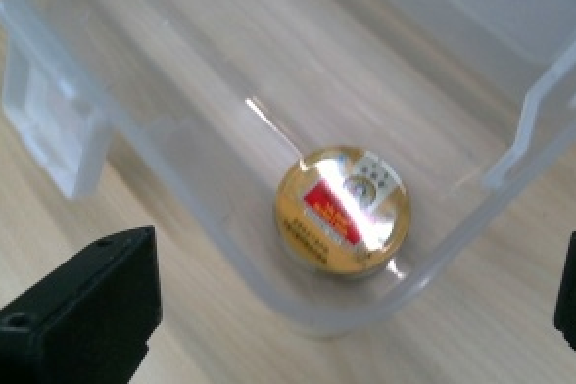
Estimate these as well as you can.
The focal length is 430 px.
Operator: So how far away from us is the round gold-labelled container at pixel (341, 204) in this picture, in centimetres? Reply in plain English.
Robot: Its depth is about 21.4 centimeters.
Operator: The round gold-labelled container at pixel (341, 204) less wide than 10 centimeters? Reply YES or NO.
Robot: YES.
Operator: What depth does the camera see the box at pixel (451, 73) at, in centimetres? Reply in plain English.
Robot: Depth: 28.5 centimeters.
